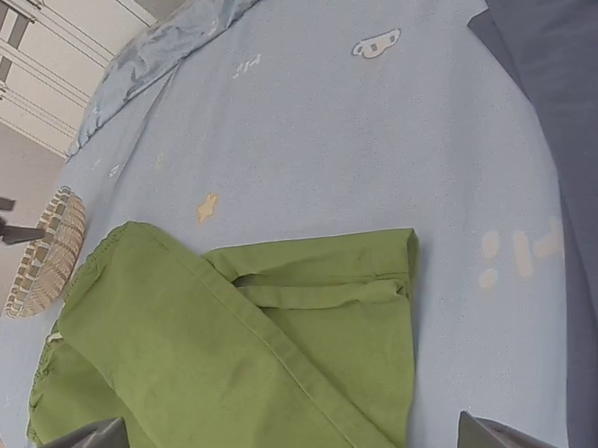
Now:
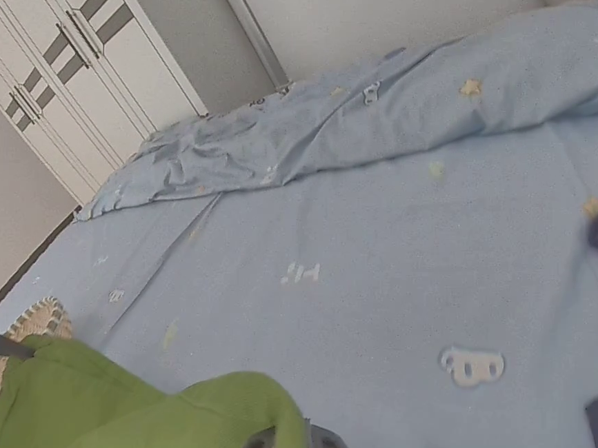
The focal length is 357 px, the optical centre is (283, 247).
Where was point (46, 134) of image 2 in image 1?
[15, 104]
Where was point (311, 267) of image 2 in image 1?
[254, 58]
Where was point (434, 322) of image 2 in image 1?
[345, 36]
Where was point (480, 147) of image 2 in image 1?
out of view
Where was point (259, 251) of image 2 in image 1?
[215, 73]
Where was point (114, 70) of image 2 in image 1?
[58, 15]
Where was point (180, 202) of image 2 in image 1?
[149, 88]
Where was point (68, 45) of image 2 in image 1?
[9, 9]
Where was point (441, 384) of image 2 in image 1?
[355, 64]
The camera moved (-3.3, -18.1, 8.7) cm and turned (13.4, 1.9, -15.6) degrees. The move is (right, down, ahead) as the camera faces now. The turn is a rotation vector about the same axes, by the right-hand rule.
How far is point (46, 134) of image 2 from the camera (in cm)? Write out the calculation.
In image 1: (15, 104)
Lens distortion: too large to triangulate
Estimated depth ≈ 186.8 cm
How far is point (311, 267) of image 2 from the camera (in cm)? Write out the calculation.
In image 1: (254, 58)
Lens distortion: too large to triangulate
Estimated depth ≈ 43.4 cm
